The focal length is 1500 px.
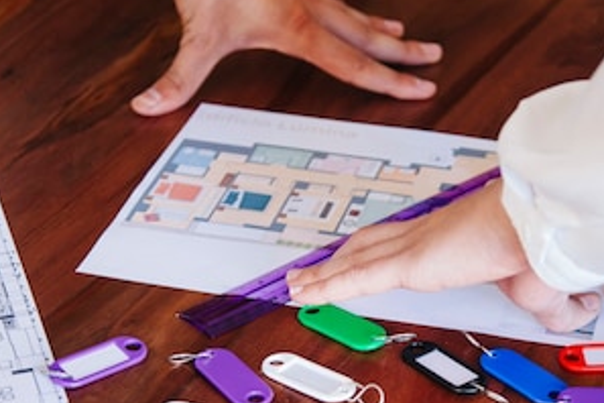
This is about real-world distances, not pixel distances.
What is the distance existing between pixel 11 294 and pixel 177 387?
173 mm

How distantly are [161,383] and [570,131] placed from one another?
0.32m

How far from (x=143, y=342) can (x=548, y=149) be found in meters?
0.31

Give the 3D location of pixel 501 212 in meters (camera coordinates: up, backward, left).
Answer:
(-0.01, -1.00, -0.13)

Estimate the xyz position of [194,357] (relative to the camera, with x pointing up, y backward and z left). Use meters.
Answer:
(-0.11, -1.02, 0.07)

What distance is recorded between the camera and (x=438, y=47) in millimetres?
1409

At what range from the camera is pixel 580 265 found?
3.10ft

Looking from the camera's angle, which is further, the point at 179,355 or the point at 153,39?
the point at 153,39

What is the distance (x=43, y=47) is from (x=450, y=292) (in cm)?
53

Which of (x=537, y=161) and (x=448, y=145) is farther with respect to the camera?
(x=448, y=145)

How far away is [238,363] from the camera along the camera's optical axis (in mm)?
1010

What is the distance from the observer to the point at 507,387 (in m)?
0.99

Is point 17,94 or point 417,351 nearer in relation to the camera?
point 417,351

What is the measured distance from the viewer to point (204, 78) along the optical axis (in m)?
1.37

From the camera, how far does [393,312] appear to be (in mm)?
1070

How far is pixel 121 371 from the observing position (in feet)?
3.33

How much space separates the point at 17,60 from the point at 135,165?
0.22 m

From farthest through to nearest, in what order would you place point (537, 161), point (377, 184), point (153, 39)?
point (153, 39) > point (377, 184) > point (537, 161)

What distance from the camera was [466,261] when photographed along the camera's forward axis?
102cm

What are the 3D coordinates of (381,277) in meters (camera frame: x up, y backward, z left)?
(-0.05, -1.04, -0.06)

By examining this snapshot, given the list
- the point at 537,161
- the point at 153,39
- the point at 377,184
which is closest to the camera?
the point at 537,161

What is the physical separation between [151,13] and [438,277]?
565 mm

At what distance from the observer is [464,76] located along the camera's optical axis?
138 centimetres
